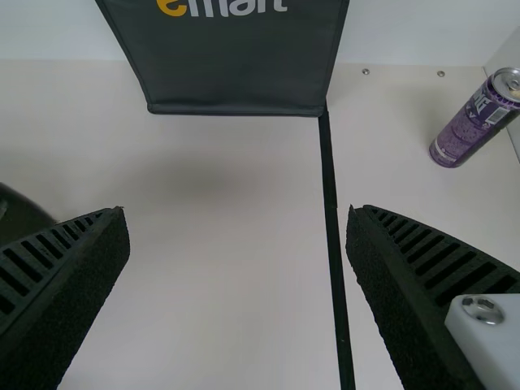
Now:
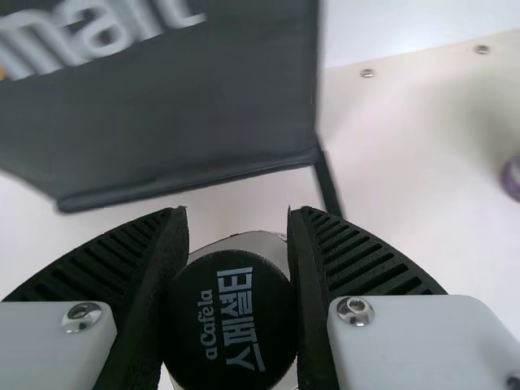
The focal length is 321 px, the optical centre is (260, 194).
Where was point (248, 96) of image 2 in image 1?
[294, 58]
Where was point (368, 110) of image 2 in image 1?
[360, 94]
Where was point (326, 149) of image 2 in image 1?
[328, 110]
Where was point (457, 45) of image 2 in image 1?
[427, 67]
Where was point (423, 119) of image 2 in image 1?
[393, 106]
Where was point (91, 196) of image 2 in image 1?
[173, 104]
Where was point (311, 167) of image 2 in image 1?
[316, 119]
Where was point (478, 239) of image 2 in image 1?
[407, 178]
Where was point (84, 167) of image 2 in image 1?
[183, 80]
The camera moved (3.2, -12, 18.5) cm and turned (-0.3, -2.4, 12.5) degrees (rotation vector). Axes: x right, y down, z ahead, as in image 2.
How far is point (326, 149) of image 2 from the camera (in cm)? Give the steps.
Match in image 1: (328, 110)
Lens distortion: small
With the camera's turn undone = (328, 110) rotated by (0.3, 2.4, -12.5) degrees = (322, 93)
Shift in y = 93 − 149 = -56 px
Pixels from centre = 93 − 194 = -101 px
Depth = (focal length × move down − pixels from centre × move ahead) / shift = (321 × (-12) − (-101) × 18.5) / (-56) = (-3852 − (-1868.5)) / (-56) = -1983.5 / (-56) = 35.4 cm
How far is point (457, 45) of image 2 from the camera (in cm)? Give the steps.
Match in image 1: (427, 67)
Lens distortion: small
With the camera's turn undone = (427, 67) rotated by (0.3, 2.4, -12.5) degrees = (412, 27)
Shift in x = 412 − 457 = -45 px
Pixels from centre = 412 − 260 = 152 px
Depth = (focal length × move right − pixels from centre × move ahead) / shift = (321 × 3.2 − 152 × 18.5) / (-45) = (1027.2 − 2812) / (-45) = -1784.8 / (-45) = 39.7 cm
